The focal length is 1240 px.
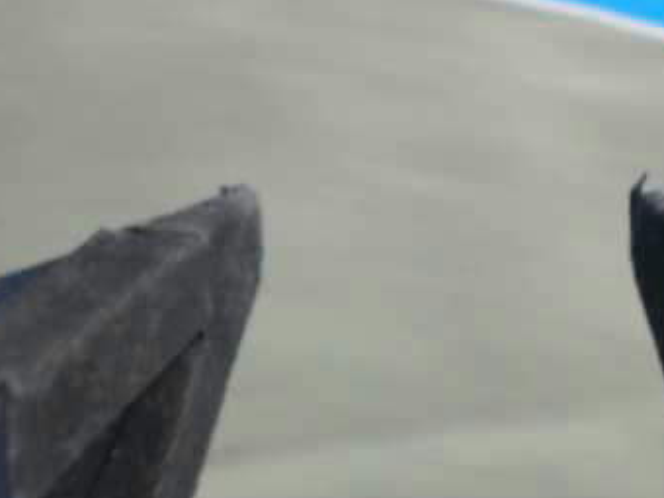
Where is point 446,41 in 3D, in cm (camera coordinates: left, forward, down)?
(-3.9, 41.7, -7.0)

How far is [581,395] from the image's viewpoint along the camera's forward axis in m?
0.353

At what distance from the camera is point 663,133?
1.333 ft

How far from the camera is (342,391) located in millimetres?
346

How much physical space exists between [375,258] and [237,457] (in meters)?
0.072

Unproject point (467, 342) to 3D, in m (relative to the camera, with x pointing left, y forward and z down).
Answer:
(-0.039, 0.356, 0.027)

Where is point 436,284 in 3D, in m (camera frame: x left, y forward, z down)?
(-0.031, 0.365, 0.010)

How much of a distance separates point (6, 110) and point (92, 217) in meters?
0.051

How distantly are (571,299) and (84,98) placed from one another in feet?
0.536

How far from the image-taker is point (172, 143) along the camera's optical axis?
1.268 feet

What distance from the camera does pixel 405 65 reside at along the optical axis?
0.410m

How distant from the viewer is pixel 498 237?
37.7 cm

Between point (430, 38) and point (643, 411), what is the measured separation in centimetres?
14.5

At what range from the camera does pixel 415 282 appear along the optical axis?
14.37 inches

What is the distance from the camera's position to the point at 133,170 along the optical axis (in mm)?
380

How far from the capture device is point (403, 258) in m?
0.369

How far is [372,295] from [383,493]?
5.8 centimetres

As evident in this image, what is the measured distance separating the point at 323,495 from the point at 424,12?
0.574 ft
